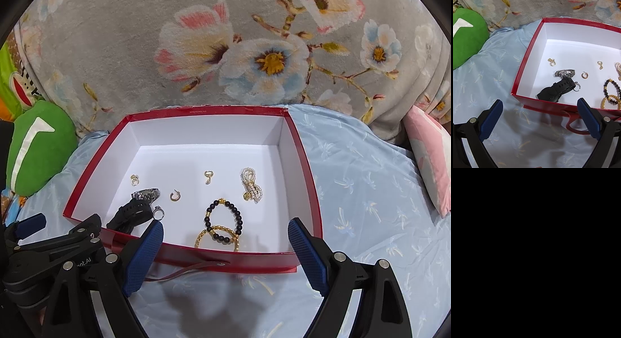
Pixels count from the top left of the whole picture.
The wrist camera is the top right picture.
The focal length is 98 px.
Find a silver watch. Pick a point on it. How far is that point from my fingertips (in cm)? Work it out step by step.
Where the fingertips would meet: at (539, 97), depth ≈ 13.1 cm
Silver watch: at (564, 73), depth ≈ 24.5 cm
Forward = object depth - fingertip depth = 24.5 - 13.1 = 11.4 cm
Right of the fingertips ≈ 6.5 cm
Down from the fingertips ≈ -3.1 cm
Straight-line distance = √(forward² + right² + down²) = √(11.4² + 6.5² + (-3.1)²) = 13.5 cm
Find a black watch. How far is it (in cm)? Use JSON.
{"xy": [555, 89], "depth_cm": 20.5}
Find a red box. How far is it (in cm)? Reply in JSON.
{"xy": [521, 66], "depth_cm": 18.4}
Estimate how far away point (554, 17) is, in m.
0.368
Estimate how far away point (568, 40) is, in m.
0.315
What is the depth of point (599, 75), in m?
0.234
